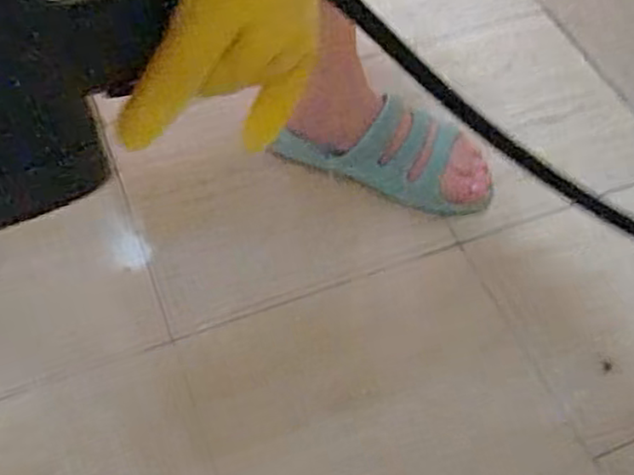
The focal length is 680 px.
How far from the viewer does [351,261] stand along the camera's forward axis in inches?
28.47

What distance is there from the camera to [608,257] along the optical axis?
2.183ft

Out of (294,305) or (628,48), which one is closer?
(294,305)

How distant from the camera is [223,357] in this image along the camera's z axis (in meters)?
0.70

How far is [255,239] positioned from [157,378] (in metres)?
0.18

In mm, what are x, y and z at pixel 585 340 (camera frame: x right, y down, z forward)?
(259, 99, 629)

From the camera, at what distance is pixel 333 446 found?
2.145ft

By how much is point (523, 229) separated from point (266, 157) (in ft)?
0.94

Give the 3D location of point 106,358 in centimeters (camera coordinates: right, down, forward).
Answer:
(-20.9, 12.3, 68.6)

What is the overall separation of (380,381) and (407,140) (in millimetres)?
253

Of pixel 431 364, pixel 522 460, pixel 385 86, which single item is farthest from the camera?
pixel 385 86

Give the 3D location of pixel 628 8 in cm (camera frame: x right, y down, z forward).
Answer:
(36.0, -26.2, 79.4)

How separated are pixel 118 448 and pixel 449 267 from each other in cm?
37.2

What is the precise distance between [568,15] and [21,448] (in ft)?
2.63

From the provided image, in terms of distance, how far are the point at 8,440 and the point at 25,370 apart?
69 mm

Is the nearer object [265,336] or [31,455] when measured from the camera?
[31,455]

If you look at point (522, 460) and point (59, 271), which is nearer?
point (522, 460)

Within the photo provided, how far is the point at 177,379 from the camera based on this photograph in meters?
0.69

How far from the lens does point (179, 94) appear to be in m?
0.29

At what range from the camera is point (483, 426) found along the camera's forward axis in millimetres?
617

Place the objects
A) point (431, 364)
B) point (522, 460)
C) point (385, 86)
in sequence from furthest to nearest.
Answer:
point (385, 86)
point (431, 364)
point (522, 460)

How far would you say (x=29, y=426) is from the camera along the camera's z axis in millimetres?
632

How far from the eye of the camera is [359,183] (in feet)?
2.42
